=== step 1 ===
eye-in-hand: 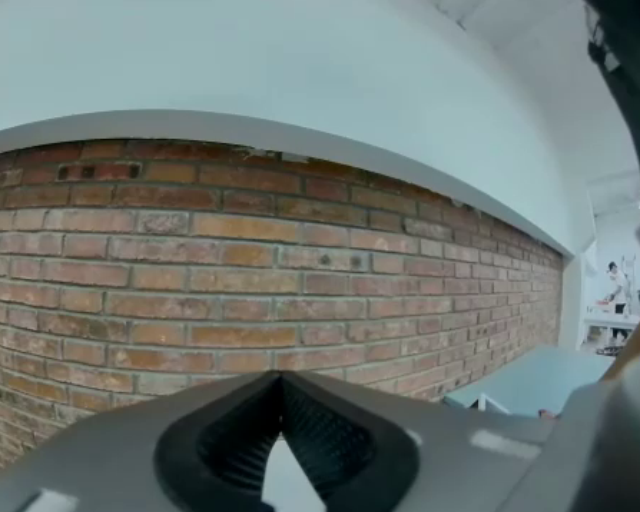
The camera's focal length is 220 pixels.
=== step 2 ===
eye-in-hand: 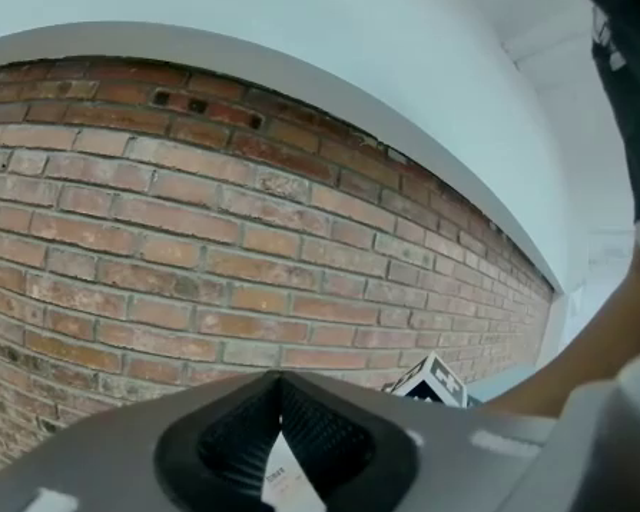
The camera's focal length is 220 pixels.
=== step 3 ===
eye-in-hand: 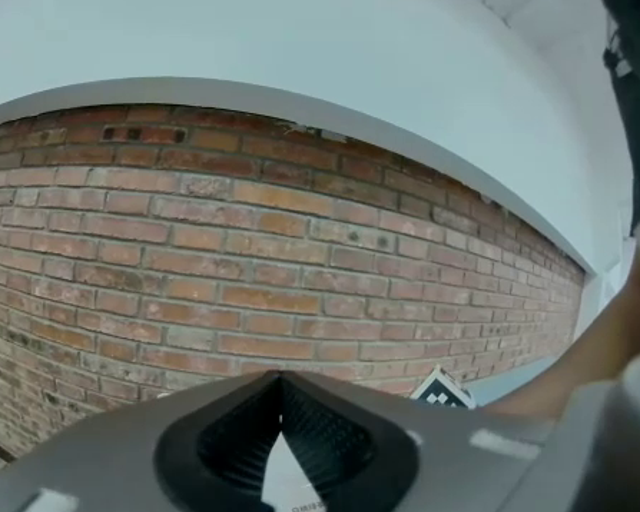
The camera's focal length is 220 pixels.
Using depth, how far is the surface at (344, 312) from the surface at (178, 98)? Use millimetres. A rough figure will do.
Approx. 617 mm
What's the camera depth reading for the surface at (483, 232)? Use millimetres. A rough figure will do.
Approx. 707 mm
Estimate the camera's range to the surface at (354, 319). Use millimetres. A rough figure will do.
Approx. 540 mm
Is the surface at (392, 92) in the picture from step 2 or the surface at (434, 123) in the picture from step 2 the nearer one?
The surface at (392, 92) in the picture from step 2
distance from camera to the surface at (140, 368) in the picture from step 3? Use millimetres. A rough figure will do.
Approx. 367 mm
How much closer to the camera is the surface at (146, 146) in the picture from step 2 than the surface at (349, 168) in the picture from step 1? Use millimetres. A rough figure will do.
267 mm
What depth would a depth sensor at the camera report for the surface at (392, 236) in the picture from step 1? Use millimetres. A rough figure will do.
Approx. 596 mm
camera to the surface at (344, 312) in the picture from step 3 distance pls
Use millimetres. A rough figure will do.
Approx. 530 mm
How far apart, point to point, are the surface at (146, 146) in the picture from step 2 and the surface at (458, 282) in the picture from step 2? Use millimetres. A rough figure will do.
Approx. 937 mm
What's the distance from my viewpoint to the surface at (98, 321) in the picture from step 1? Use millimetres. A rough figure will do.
Approx. 290 mm
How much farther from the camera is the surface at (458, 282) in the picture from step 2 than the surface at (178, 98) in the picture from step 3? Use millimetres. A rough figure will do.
373 mm
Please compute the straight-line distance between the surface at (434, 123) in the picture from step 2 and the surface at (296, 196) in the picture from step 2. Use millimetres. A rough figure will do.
Approx. 342 mm
